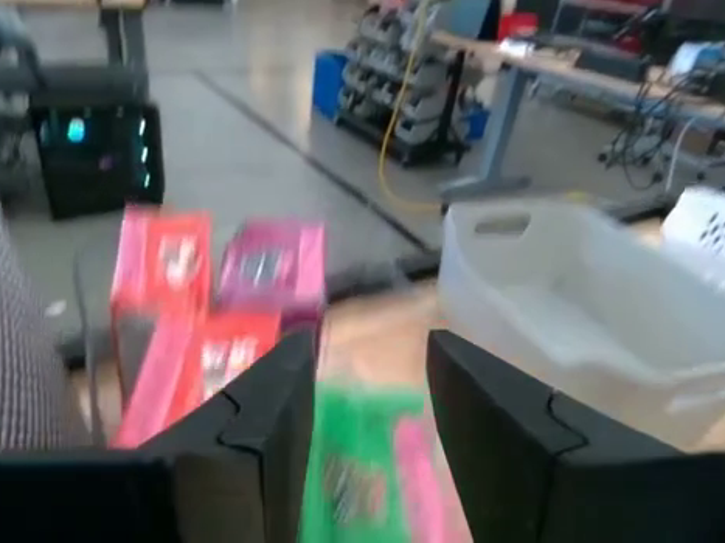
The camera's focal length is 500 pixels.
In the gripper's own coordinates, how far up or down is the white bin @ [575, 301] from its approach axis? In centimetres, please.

11.9cm down.

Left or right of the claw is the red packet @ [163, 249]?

Left.

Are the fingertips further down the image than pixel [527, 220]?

Yes.

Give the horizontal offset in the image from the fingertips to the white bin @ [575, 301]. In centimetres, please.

20.1cm right.

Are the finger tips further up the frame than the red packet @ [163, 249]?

No.

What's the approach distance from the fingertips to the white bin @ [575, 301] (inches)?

Roughly 11.8in.

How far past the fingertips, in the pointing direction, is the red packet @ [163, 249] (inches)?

Roughly 4.4in.

